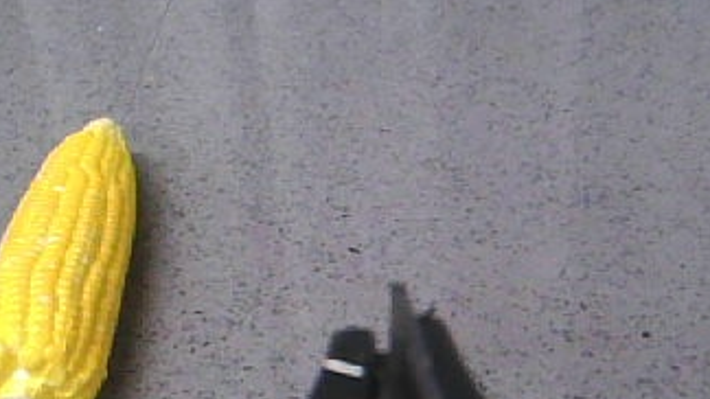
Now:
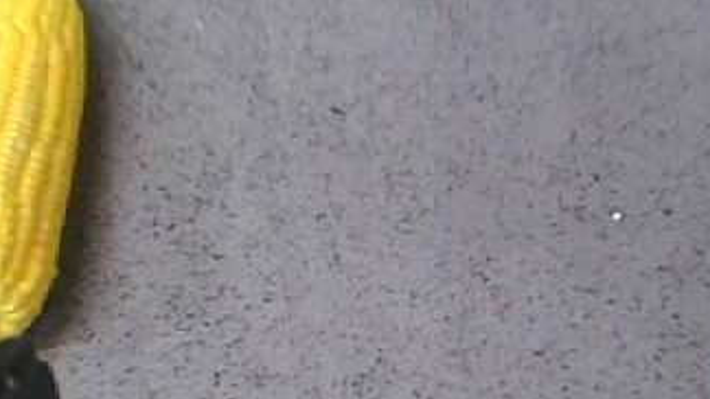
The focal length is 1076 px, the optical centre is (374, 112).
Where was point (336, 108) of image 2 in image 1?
[353, 248]
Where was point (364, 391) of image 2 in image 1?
out of view
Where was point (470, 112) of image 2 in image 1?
[471, 252]
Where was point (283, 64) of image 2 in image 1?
[307, 212]
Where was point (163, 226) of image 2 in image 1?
[199, 343]
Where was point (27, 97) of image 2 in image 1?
[89, 224]
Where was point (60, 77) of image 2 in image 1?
[116, 211]
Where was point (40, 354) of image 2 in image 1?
out of view
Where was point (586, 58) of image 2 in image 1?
[573, 209]
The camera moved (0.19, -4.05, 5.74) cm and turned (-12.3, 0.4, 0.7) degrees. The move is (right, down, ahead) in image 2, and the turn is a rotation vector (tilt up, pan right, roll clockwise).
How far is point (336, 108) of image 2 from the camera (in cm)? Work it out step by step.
In image 1: (353, 248)
Lens distortion: small
Without the rotation = (353, 248) rotated by (12.3, -0.4, -0.7) degrees = (346, 16)
Parallax in y = 16 - 108 = -92 px
Pixels from centre = 16 - 112 = -96 px
Depth = (focal length * move down - pixels from centre * move ahead) / parallax = (1076 * (-4.05) - (-96) * 5.74) / (-92) = (-4357.8 - (-551.04)) / (-92) = -3806.76 / (-92) = 41.4 cm
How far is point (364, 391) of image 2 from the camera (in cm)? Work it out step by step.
In image 1: out of view, so can't triangulate
Depth by eye ~ 32.4 cm
